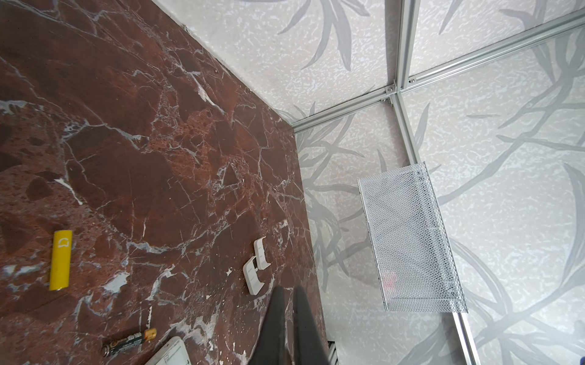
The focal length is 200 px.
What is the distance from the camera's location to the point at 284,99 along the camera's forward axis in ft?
2.193

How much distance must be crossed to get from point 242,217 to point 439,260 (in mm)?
522

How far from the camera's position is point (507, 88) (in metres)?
0.574

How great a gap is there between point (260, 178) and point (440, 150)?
552 mm

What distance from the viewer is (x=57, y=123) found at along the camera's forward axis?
187mm

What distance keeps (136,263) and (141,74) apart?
223 millimetres

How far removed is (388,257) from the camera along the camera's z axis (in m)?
0.589

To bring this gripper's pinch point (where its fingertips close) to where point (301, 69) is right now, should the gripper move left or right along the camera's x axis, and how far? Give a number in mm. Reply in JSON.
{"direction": "right", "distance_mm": 29}

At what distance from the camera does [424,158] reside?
640mm

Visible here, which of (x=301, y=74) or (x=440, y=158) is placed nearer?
(x=301, y=74)

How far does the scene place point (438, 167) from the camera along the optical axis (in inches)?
24.47

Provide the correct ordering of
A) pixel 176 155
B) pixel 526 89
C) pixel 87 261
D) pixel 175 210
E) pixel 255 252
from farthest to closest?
pixel 526 89 → pixel 255 252 → pixel 176 155 → pixel 175 210 → pixel 87 261

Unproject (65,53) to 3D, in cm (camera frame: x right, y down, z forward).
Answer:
(-22.4, -11.9, 20.3)

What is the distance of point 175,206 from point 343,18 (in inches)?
18.90

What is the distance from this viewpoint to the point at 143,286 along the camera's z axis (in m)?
0.221

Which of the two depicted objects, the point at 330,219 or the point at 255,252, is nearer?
the point at 255,252

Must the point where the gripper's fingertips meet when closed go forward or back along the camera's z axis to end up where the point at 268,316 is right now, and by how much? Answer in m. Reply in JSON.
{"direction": "back", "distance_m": 0.020}

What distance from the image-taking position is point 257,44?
1.519 feet

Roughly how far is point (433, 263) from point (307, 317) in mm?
621

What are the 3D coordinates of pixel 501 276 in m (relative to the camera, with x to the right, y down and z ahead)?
(0.552, 0.232, 0.536)

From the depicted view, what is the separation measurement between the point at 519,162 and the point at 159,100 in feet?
2.747

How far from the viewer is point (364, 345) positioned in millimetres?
650

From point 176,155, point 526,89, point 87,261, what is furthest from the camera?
point 526,89

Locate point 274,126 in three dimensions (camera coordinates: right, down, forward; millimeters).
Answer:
(-52, -157, 621)

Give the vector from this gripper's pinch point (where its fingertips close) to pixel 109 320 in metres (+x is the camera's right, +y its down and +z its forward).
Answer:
(-0.169, 0.070, 0.096)

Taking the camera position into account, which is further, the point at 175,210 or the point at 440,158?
the point at 440,158

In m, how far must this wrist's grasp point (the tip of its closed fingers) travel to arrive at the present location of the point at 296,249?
0.507
